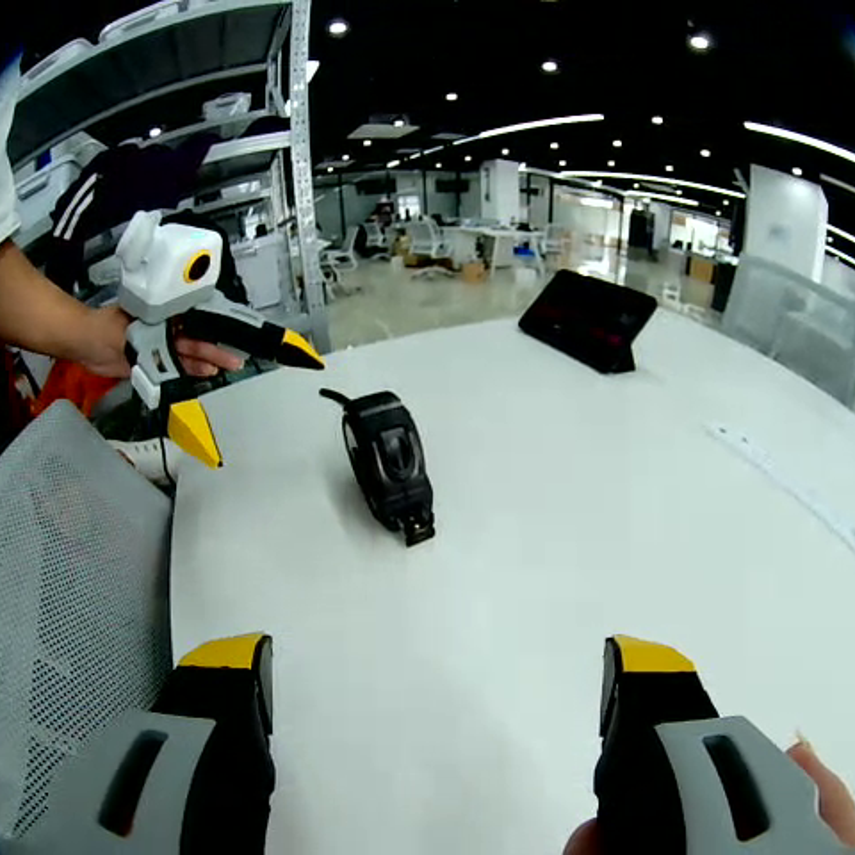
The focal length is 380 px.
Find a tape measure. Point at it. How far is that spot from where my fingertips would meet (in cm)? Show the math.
Where the fingertips would meet: pixel (449, 624), depth ≈ 12.5 cm
Tape measure: pixel (392, 462), depth ≈ 25.7 cm
Forward = object depth - fingertip depth = 25.7 - 12.5 = 13.2 cm
Right of the fingertips ≈ -3.5 cm
Down from the fingertips ≈ -5.5 cm
Straight-line distance = √(forward² + right² + down²) = √(13.2² + (-3.5)² + (-5.5)²) = 14.7 cm
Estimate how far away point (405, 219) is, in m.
4.880
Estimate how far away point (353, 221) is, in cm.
480.3
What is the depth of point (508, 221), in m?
4.648
